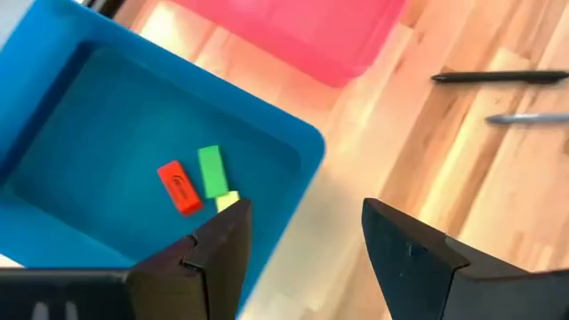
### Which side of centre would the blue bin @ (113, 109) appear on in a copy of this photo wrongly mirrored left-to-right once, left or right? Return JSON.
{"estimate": "right"}

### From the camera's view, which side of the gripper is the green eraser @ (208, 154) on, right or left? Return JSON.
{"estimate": "left"}

